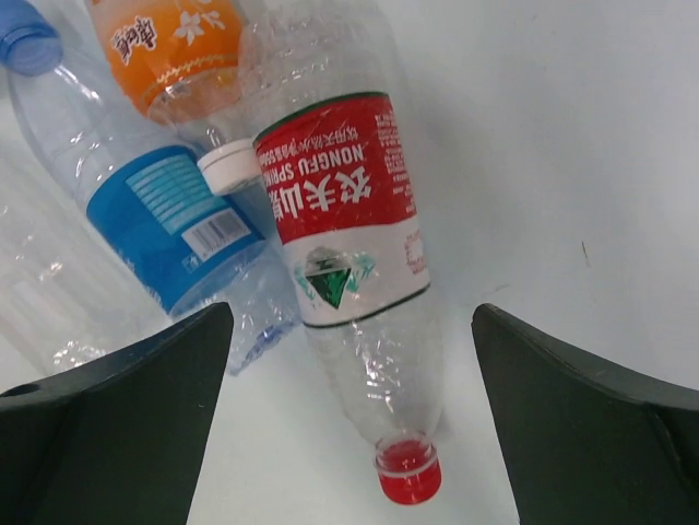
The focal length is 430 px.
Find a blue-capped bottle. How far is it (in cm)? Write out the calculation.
Pixel: (192, 248)
Edges: (87, 213), (176, 138)
Apparent size = √((176 − 87)² + (213 − 138)²) = 116 px
True size ≈ 5.5 cm
Depth = focal length × true size / apparent size = 430 × 5.5 / 116 = 20.4 cm
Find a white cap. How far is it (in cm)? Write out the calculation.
Pixel: (229, 168)
Edges: (222, 147), (240, 187)
Apparent size = √((240 − 222)² + (187 − 147)²) = 44 px
True size ≈ 1.9 cm
Depth = focal length × true size / apparent size = 430 × 1.9 / 44 = 18.6 cm
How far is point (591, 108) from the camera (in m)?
0.185
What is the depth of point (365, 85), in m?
0.168
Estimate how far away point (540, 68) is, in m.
0.186
